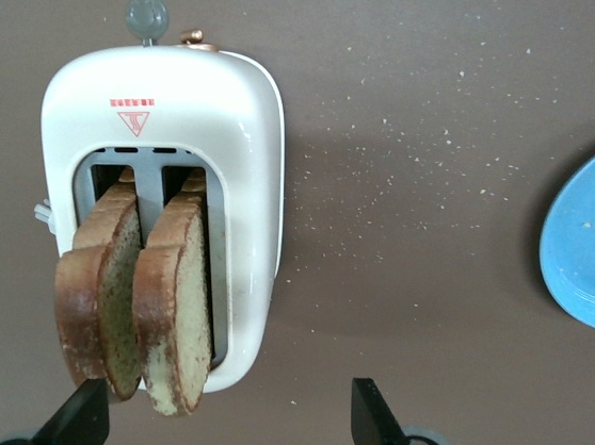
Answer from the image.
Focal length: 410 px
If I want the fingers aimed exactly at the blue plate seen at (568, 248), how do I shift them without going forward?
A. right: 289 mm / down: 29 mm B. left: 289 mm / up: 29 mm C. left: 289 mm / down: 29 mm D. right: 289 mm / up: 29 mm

D.

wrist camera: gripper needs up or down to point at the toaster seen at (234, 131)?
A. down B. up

B.

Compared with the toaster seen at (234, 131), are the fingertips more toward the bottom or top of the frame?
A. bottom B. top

A.

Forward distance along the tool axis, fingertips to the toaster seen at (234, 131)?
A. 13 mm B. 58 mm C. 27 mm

B.

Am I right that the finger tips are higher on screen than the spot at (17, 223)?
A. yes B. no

B.

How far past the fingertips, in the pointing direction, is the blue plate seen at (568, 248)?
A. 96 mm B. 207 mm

B.

